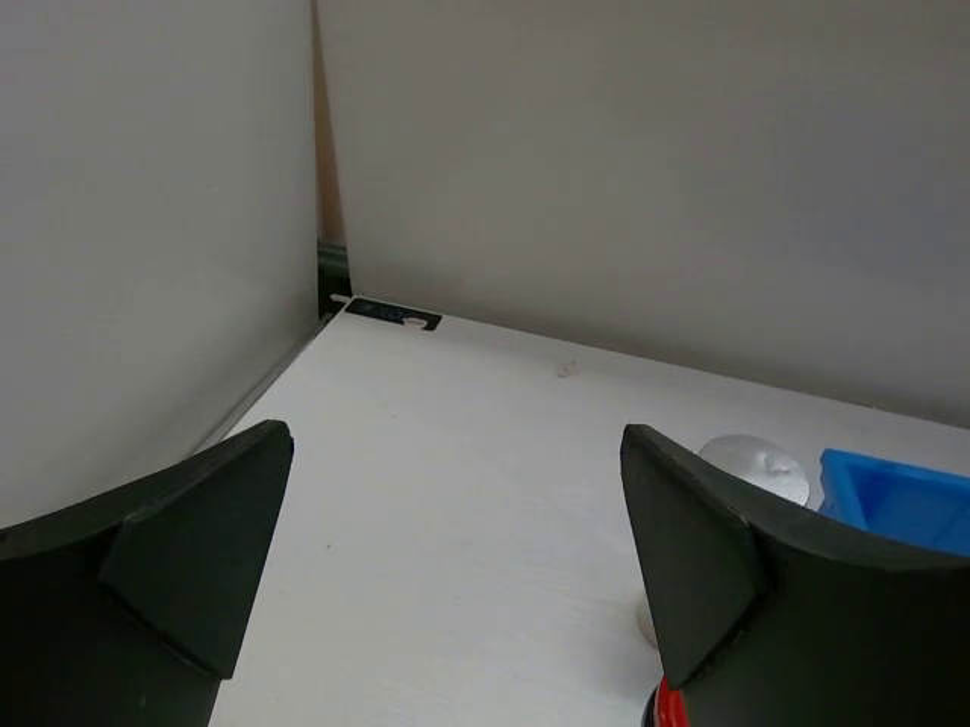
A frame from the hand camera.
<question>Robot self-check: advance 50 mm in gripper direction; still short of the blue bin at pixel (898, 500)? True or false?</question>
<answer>true</answer>
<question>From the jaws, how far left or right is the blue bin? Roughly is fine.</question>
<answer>right by 283 mm</answer>
